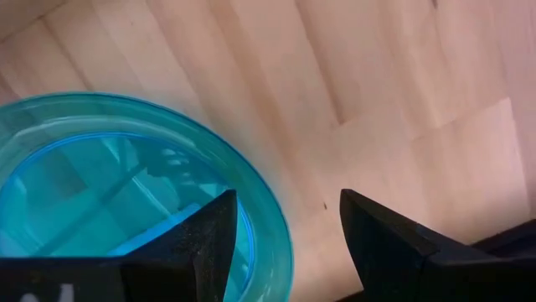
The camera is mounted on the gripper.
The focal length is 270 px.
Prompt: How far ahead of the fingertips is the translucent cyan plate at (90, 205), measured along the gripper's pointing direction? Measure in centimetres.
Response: 1.7 centimetres

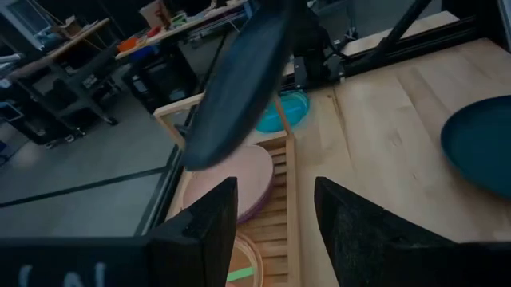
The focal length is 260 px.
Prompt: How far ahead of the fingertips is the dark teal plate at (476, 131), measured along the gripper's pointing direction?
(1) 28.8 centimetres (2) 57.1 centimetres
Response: (1)

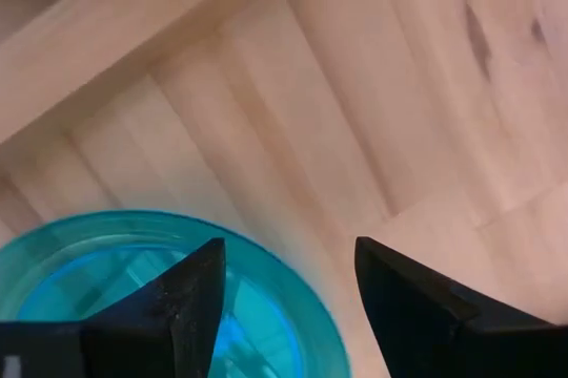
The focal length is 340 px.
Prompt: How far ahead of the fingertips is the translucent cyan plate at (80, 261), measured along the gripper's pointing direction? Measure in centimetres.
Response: 1.8 centimetres

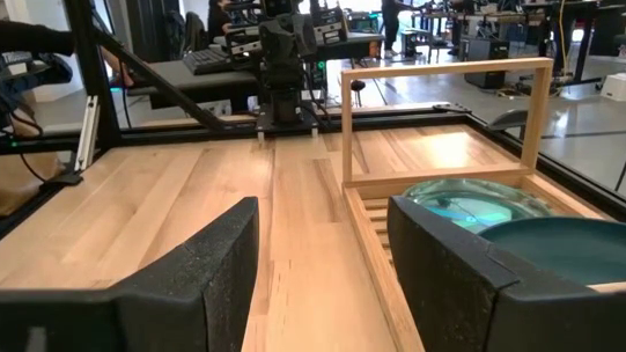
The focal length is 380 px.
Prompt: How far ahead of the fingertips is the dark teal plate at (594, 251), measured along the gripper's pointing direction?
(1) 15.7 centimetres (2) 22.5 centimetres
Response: (1)

